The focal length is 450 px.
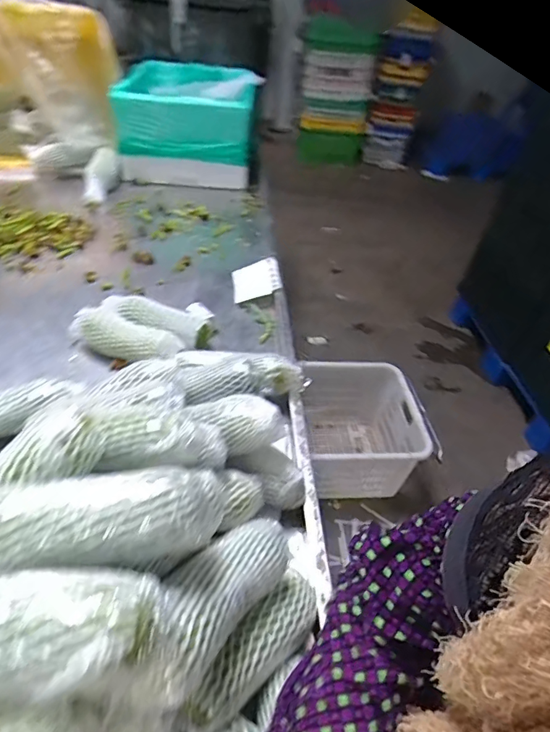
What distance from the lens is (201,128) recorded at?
53.86 inches

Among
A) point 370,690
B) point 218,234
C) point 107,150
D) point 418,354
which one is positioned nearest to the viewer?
point 370,690

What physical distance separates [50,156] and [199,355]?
0.995 metres

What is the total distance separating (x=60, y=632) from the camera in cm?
29.0

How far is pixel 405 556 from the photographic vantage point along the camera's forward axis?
0.965 feet

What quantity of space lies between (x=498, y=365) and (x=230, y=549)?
6.324ft

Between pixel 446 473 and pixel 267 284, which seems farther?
pixel 446 473

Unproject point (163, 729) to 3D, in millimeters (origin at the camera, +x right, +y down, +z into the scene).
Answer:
(-86, 281, 349)

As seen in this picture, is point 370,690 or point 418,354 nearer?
point 370,690

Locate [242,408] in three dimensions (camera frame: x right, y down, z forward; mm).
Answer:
(-42, 56, 586)

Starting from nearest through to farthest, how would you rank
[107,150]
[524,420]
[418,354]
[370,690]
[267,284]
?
1. [370,690]
2. [267,284]
3. [107,150]
4. [524,420]
5. [418,354]

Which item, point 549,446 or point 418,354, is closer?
point 549,446

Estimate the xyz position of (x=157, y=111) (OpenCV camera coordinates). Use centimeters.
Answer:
(-35.4, -77.1, 136.9)

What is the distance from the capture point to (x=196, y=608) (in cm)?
37.9

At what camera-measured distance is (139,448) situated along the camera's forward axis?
46.7 cm

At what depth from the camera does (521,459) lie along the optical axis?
5.568 feet

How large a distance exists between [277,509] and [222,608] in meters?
0.224

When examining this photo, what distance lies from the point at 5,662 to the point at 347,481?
1.271 metres

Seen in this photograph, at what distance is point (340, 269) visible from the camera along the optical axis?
250.8 centimetres

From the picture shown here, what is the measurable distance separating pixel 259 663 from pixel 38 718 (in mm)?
205

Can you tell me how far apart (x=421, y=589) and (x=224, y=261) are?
38.07 inches

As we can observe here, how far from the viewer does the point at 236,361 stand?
2.457 feet

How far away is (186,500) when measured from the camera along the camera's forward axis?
37.8cm
